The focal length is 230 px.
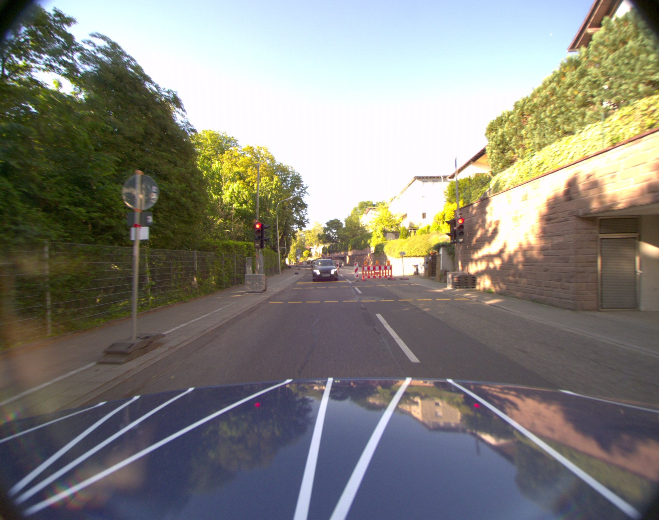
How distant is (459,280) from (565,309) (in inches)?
157

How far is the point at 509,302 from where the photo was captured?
787cm

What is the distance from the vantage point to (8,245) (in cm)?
401

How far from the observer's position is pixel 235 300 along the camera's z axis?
9510mm

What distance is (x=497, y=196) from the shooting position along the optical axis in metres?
8.58

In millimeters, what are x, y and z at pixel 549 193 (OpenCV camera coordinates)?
(6279, -1995, 6657)

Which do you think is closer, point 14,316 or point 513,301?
point 14,316

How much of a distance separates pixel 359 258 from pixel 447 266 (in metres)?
30.8

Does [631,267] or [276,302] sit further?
[276,302]

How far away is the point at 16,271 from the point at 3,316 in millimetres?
771

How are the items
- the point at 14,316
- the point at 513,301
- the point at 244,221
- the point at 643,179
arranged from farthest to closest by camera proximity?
the point at 244,221 → the point at 513,301 → the point at 643,179 → the point at 14,316

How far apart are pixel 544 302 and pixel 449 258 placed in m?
6.84

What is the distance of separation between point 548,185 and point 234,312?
10.2 metres

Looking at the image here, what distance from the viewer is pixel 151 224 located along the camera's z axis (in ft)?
25.8

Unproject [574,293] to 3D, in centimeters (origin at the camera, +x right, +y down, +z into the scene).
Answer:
(633, 80, 601)

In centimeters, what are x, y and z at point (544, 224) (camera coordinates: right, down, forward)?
(629, -114, 682)

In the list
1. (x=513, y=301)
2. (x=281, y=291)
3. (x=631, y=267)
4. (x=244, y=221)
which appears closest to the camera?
(x=631, y=267)

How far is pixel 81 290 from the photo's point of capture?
502 cm

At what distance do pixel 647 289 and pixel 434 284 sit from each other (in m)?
7.69

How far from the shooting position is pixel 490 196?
10.8m

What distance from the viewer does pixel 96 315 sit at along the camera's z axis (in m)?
5.96

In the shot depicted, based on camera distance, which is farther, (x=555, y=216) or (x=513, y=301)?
(x=513, y=301)

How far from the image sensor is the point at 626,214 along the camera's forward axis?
4932 mm
